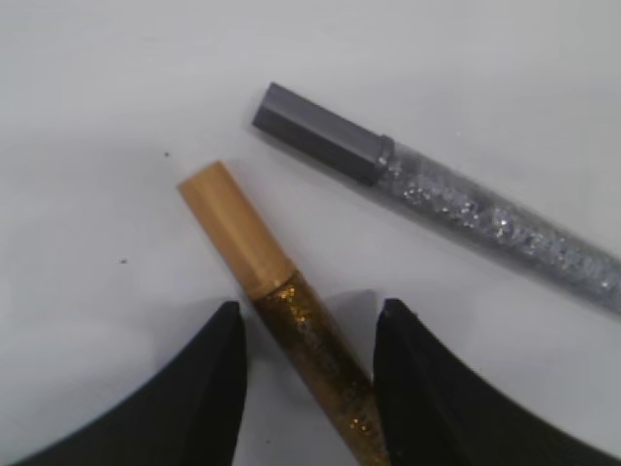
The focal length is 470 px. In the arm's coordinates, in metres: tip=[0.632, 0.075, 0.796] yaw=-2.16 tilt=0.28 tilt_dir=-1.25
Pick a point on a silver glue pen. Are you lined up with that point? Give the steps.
Silver glue pen: at (456, 209)
Going straight down, the gripper lands at: (307, 314)
Error right in the image ~ 0.037 m
Error up in the image ~ 0.027 m
Image right, in the arm's axes = (cos(yaw), sin(yaw)) = (cos(-2.16), sin(-2.16)) = (-0.556, -0.831)
Image up, in the arm's axes = (-sin(yaw), cos(yaw)) = (0.831, -0.556)
Move = error right * image right + error up * image up = 0.037 * (-0.556, -0.831) + 0.027 * (0.831, -0.556) = (0.002, -0.046) m
New position = tip + move = (0.632, 0.075) + (0.002, -0.046) = (0.634, 0.029) m
Length of the move = sqrt(0.002**2 + (-0.046)**2) = 0.046 m
Lined up (within 0.02 m)? 0.046 >= 0.02, so no
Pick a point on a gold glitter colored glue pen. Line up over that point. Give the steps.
Gold glitter colored glue pen: at (280, 301)
Going straight down, the gripper lands at: (307, 314)
Error right in the image ~ -0.008 m
Error up in the image ~ 0.008 m
Image right, in the arm's axes = (cos(yaw), sin(yaw)) = (cos(-2.16), sin(-2.16)) = (-0.556, -0.831)
Image up, in the arm's axes = (-sin(yaw), cos(yaw)) = (0.831, -0.556)
Move = error right * image right + error up * image up = -0.008 * (-0.556, -0.831) + 0.008 * (0.831, -0.556) = (0.011, 0.002) m
New position = tip + move = (0.632, 0.075) + (0.011, 0.002) = (0.643, 0.077) m
Length of the move = sqrt(0.011**2 + 0.002**2) = 0.011 m
Lined up before moving (within 0.02 m)? 0.011 < 0.02, so yes
